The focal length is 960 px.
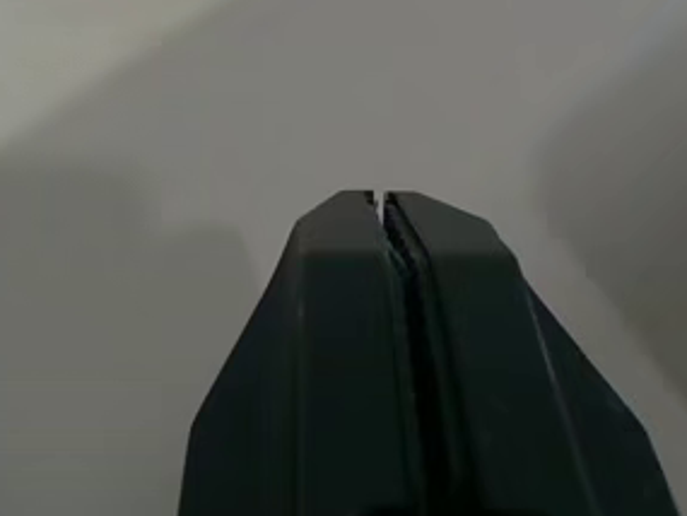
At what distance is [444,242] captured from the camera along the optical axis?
7.9cm

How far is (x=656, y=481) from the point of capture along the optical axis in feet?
0.213

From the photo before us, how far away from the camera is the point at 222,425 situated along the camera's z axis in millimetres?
66

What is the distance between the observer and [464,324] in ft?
0.229

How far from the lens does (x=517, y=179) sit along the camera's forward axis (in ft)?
0.549

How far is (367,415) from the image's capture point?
0.213 ft

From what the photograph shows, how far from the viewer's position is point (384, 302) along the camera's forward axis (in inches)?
2.85

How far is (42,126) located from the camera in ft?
0.577
